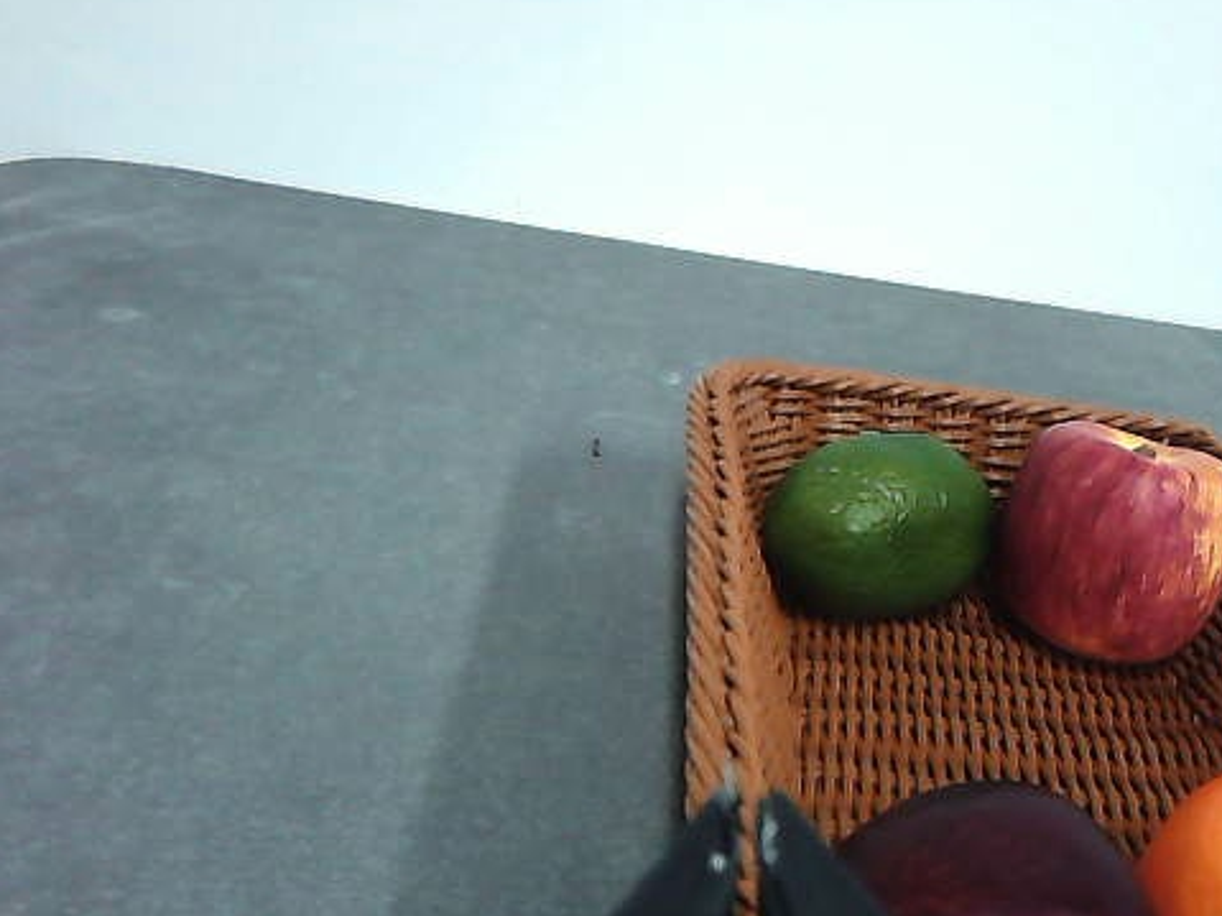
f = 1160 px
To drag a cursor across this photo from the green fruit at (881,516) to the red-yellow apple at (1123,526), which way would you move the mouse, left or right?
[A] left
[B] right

B

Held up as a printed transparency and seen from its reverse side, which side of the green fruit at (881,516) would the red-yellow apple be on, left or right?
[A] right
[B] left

B

